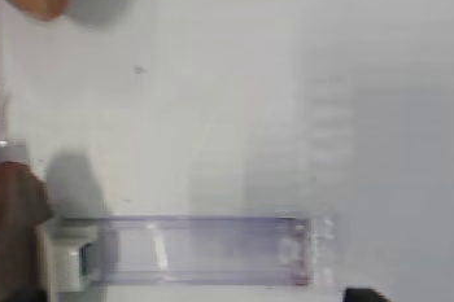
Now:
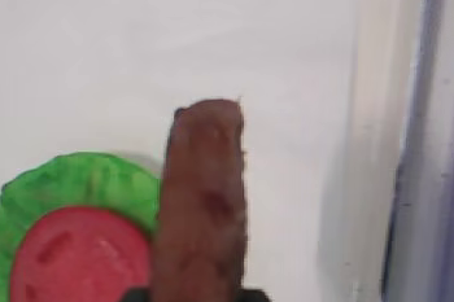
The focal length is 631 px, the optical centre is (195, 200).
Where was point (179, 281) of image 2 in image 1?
moved
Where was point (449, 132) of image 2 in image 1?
out of view
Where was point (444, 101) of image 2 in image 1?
out of view
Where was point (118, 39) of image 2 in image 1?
out of view
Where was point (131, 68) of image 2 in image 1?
out of view
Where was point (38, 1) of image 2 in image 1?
out of view
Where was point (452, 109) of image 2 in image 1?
out of view
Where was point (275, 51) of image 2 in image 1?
out of view
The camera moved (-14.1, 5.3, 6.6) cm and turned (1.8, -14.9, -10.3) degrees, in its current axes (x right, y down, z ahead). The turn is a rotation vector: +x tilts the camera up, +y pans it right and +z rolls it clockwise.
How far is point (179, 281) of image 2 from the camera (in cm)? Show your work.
Same point in image 1: it moved, so can't triangulate
Depth: about 10.1 cm
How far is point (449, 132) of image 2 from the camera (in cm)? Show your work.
Same point in image 1: out of view, so can't triangulate
Depth: about 27.1 cm
